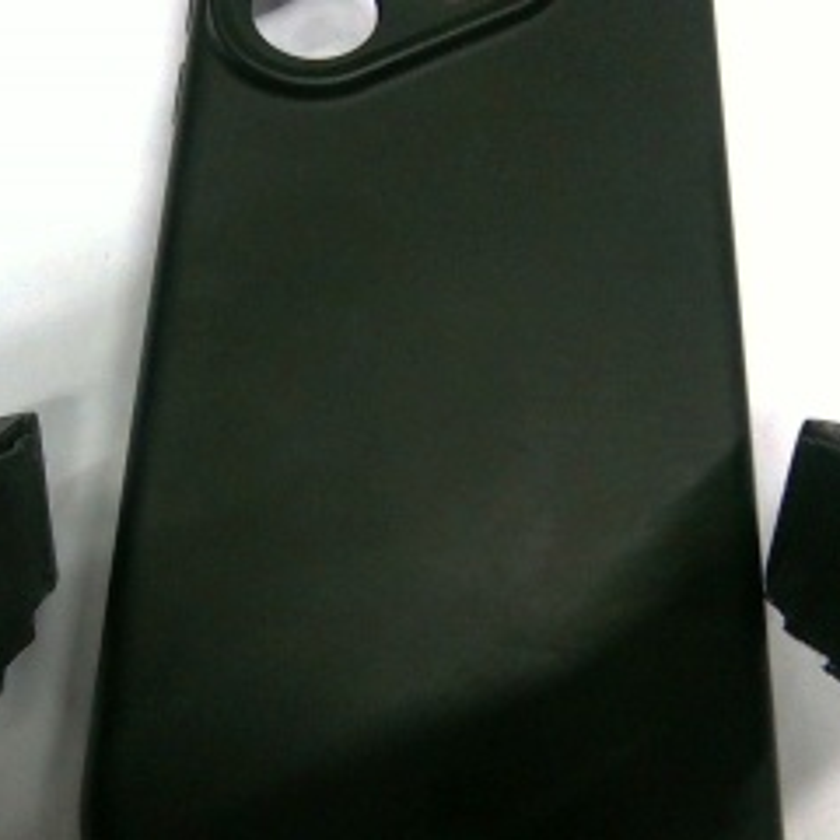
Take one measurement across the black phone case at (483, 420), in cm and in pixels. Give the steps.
Physical size: about 7.9 cm
Endpoints: (138, 420), (747, 420)
Size in pixels = 747 - 138 = 609 px
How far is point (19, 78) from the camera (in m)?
0.124
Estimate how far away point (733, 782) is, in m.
0.083
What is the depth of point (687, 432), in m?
0.092
